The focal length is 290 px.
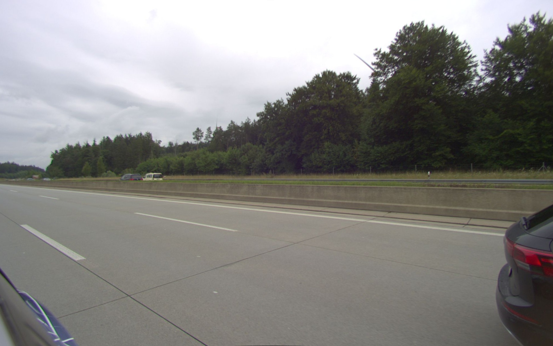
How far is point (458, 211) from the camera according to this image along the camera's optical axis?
30.0ft

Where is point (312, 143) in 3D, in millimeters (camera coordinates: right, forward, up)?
(7649, 55324, 5267)

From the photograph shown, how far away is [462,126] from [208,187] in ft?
139

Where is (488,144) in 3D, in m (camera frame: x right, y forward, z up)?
(27.67, 36.82, 3.36)

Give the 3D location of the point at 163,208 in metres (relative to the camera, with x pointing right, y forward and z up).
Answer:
(-5.03, 13.32, -1.65)

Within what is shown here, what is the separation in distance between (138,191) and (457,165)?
43.3 meters

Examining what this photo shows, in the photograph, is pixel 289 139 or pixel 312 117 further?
pixel 289 139

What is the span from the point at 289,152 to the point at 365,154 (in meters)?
16.5

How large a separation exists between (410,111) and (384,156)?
29.2 ft

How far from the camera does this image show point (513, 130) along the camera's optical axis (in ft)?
113

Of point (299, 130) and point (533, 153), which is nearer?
point (533, 153)

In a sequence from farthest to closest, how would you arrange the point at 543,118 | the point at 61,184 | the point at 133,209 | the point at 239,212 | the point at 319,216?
the point at 61,184 → the point at 543,118 → the point at 133,209 → the point at 239,212 → the point at 319,216

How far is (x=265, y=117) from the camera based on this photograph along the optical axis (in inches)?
2599

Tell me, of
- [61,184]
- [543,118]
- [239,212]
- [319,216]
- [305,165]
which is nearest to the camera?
[319,216]

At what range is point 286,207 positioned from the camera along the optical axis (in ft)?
43.1

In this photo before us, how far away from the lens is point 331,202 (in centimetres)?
1213

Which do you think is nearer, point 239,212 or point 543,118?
point 239,212

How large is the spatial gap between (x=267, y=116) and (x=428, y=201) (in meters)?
56.7

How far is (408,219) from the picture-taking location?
906 cm

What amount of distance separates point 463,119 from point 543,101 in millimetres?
8930

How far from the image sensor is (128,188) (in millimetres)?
25997

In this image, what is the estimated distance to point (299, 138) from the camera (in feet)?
204

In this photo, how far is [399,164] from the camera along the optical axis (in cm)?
4565
